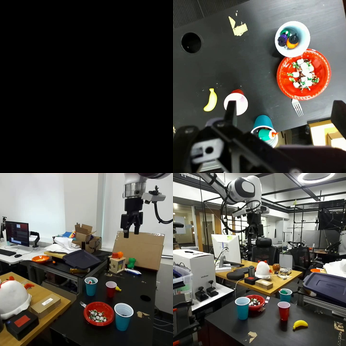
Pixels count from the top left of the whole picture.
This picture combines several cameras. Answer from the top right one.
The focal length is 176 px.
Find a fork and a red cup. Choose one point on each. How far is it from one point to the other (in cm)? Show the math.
Fork: at (297, 107), depth ≈ 68.6 cm
Red cup: at (240, 105), depth ≈ 65.4 cm
Offset in the image plane ≈ 22.2 cm
Depth offset = 68.6 − 65.4 = 3.2 cm
Distance = √(offset in the image plane² + depth offset²) = √(22.2² + 3.2²) = 22.4 cm
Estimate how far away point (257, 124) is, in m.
0.628
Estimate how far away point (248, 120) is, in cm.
71.7
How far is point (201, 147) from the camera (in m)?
0.110
